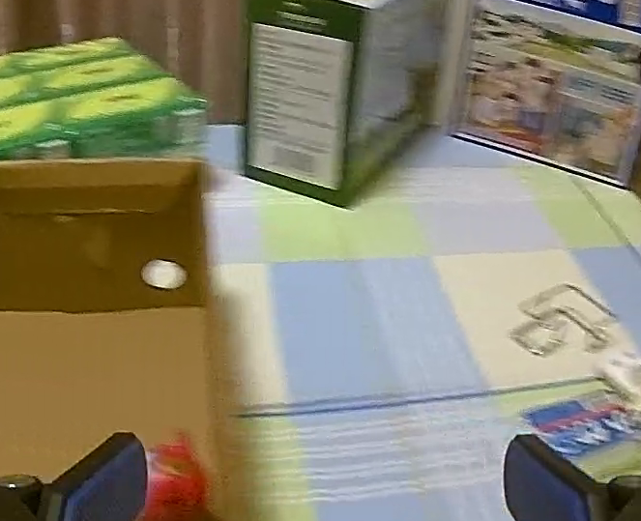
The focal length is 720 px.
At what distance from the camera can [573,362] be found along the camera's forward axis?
54.0cm

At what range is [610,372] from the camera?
51.8 centimetres

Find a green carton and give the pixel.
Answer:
[337, 72]

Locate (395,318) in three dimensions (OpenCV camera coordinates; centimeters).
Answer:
(6.0, 4.6, 57.2)

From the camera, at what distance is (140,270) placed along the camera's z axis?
52.7cm

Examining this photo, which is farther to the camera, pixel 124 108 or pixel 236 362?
pixel 124 108

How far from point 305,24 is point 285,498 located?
1.352ft

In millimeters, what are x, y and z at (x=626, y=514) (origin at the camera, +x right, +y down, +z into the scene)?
(41, 34, 87)

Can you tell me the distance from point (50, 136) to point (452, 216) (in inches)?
15.32

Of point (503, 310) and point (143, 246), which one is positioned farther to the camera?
point (503, 310)

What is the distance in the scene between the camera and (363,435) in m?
0.466

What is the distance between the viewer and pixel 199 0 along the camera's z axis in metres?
1.518

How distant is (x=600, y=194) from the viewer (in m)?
0.781

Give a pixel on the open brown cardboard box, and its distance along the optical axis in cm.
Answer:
[38,332], 51.3 cm

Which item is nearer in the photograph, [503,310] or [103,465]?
[103,465]

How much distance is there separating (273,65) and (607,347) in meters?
0.392

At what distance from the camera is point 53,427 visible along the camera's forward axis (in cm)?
44.1

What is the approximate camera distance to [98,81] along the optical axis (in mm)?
687

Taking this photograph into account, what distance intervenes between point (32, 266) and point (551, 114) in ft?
1.929
